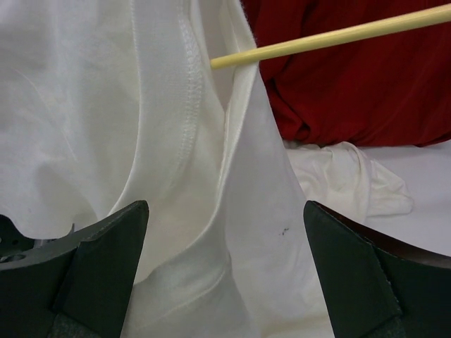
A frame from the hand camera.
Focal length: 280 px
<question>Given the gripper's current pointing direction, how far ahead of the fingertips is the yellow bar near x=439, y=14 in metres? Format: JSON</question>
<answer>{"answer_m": 0.009}</answer>
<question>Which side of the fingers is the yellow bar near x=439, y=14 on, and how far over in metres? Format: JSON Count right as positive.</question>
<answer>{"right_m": 0.066}</answer>
